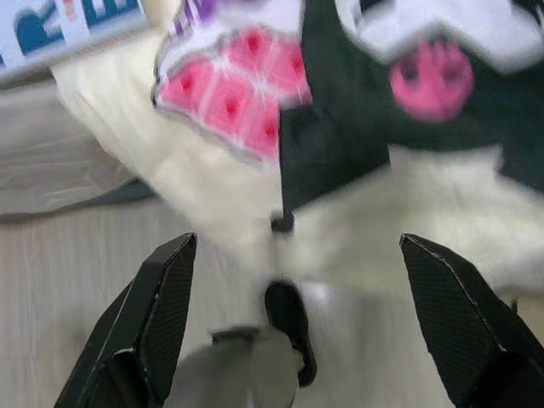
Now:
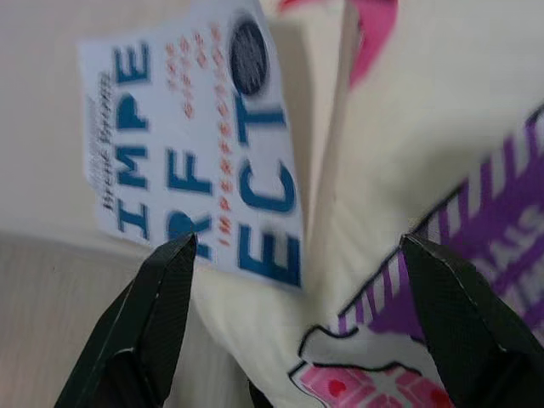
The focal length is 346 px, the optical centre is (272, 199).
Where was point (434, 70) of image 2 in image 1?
out of view
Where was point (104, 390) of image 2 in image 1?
on the gripper
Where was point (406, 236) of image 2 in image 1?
on the gripper
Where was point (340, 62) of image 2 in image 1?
out of view
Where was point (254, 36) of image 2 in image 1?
out of view
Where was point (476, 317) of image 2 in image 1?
on the gripper
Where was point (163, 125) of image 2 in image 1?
out of view
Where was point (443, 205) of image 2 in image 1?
out of view
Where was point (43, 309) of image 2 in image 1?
out of view
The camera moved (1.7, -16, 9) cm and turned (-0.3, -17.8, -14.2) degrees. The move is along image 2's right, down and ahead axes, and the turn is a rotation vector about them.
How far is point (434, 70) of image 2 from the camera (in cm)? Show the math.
In image 1: out of view, so can't triangulate
Depth ≈ 15.4 cm
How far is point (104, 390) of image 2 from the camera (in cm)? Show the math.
In image 1: it moves with the camera, so can't triangulate
Depth ≈ 6.1 cm
